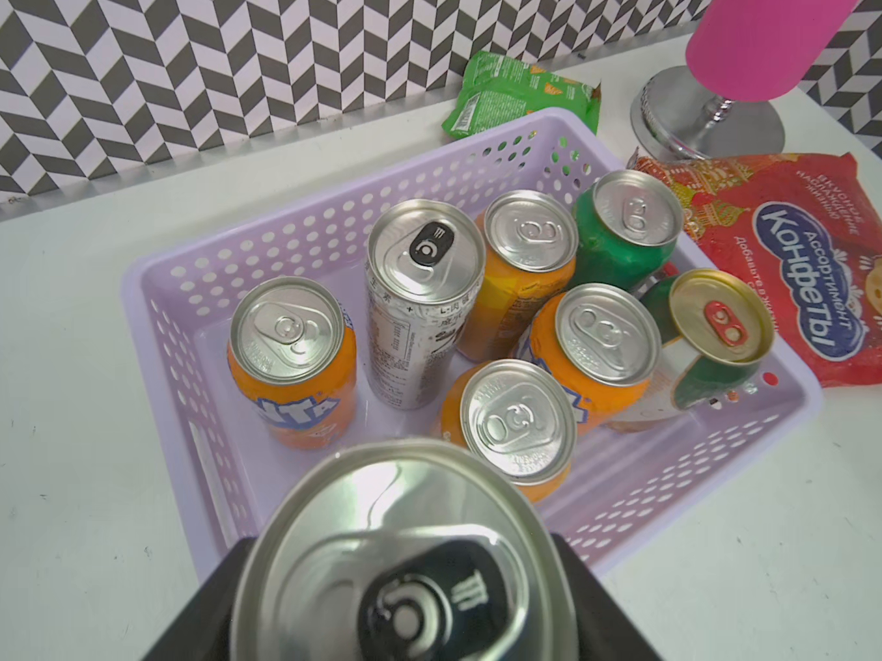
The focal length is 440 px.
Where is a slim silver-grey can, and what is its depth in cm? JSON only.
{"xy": [399, 557], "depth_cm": 7.8}
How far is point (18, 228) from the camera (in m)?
0.354
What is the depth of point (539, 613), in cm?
7.3
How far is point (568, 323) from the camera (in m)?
0.229
